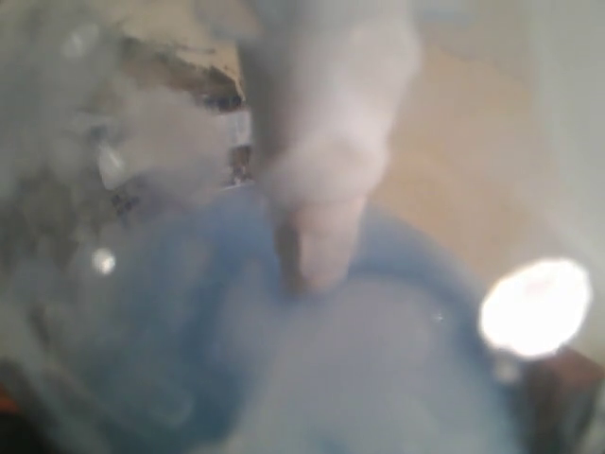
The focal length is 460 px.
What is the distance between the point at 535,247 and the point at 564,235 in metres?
0.025

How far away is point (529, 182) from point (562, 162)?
3.8cm

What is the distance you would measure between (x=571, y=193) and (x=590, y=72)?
0.362 feet

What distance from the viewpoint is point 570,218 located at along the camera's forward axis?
0.889ft

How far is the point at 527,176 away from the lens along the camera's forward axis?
27.2 centimetres

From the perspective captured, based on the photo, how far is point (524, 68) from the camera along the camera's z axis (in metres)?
0.310

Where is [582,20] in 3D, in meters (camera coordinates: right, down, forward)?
(0.203, -0.135, 0.339)

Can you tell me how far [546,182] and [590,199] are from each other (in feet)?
0.107

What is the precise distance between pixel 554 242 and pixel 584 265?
0.021m

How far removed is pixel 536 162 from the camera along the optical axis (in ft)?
0.920

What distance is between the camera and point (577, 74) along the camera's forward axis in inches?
13.05

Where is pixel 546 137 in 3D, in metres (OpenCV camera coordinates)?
(0.153, -0.044, 0.293)

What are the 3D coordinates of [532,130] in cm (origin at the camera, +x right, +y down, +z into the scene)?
(14.3, -4.8, 29.0)

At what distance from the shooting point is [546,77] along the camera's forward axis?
1.042ft

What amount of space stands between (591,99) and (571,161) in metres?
0.065

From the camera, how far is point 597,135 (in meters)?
0.312

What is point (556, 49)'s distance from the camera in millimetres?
331

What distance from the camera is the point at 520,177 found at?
0.269m
